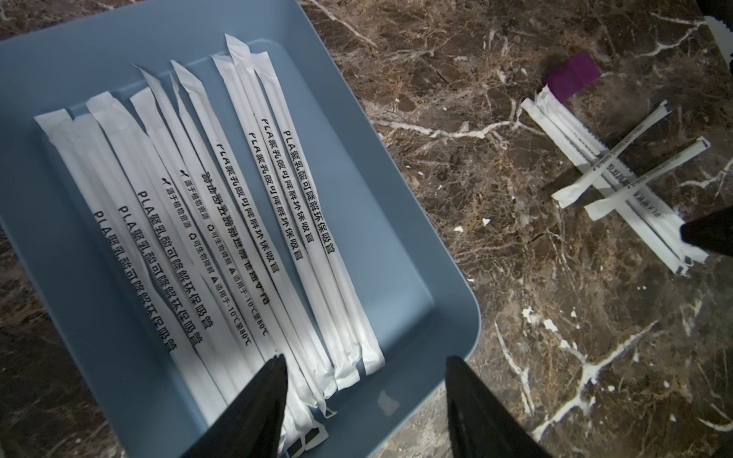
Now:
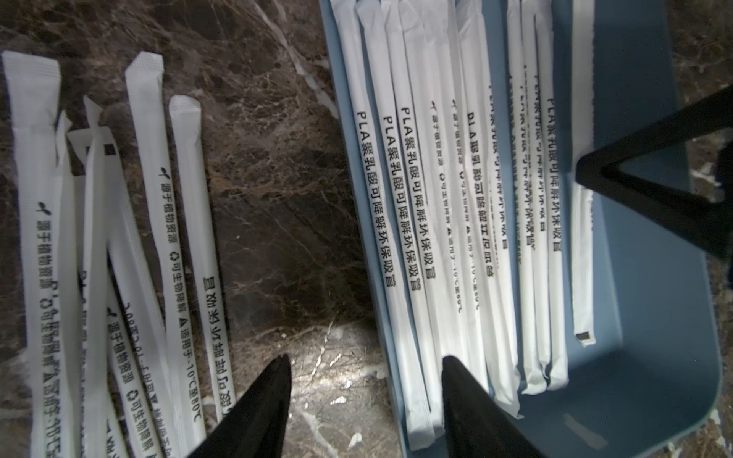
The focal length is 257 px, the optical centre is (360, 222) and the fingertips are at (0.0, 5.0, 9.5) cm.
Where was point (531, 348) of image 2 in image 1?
[335, 345]
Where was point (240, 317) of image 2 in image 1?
[25, 443]
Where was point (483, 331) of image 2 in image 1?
[278, 349]
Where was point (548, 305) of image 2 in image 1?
[340, 300]
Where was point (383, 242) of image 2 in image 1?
[151, 315]
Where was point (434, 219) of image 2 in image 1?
[197, 274]
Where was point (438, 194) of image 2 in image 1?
[192, 252]
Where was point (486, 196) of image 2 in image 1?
[241, 235]
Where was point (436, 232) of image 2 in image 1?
[202, 284]
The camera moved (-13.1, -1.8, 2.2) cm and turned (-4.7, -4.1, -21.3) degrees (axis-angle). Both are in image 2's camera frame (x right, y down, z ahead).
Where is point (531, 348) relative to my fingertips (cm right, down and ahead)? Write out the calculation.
Match in image 1: (335, 345)
Lens distortion: small
Corrected for the turn = (335, 345) rotated by (4.7, 4.1, 21.3) degrees = (316, 306)
Disparity in x = 316 - 531 = -215 px
Pixels from centre = 316 - 360 = -44 px
Depth = (focal length × move right - pixels from centre × move ahead) / disparity = (257 × (-13.1) - (-44) × 2.2) / (-215) = (-3366.7 - (-96.8)) / (-215) = -3269.9 / (-215) = 15.2 cm
Right of the camera ≈ 10.2 cm
Down from the camera ≈ 7.0 cm
From the fingertips = (right, down, depth) - fingertips = (10.2, 7.0, 15.2) - (0.0, 5.0, 9.5) = (10.2, 2.0, 5.7) cm
Is that point where the fingertips would close? no
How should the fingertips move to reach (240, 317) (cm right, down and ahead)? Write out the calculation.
Match in image 1: (25, 443)
Lens distortion: small
Corrected for the turn = (25, 443) rotated by (4.7, 4.1, 21.3) degrees = (38, 279)
Disparity in x = 38 - 240 = -202 px
Pixels from centre = 38 - 360 = -322 px
Depth = (focal length × move right - pixels from centre × move ahead) / disparity = (257 × (-13.1) - (-322) × 2.2) / (-202) = (-3366.7 - (-708.4)) / (-202) = -2658.3 / (-202) = 13.2 cm
Right of the camera ≈ -6.1 cm
Down from the camera ≈ 4.6 cm
From the fingertips = (right, down, depth) - fingertips = (-6.1, 4.6, 13.2) - (0.0, 5.0, 9.5) = (-6.1, -0.4, 3.7) cm
Is that point where the fingertips would close? no
